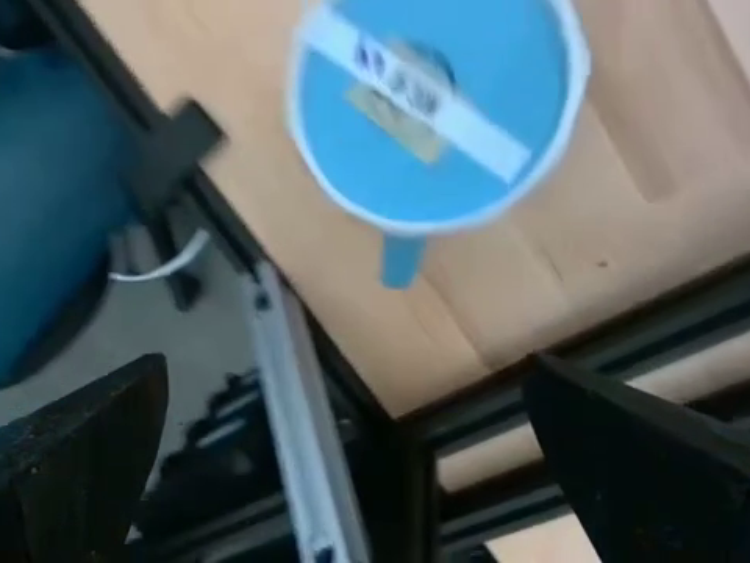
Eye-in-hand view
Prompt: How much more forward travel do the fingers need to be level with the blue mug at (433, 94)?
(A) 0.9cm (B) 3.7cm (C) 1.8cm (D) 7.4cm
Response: B

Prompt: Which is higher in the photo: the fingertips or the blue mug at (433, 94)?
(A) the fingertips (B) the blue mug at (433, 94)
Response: B

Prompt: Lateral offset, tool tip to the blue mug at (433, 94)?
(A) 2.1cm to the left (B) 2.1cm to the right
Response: B

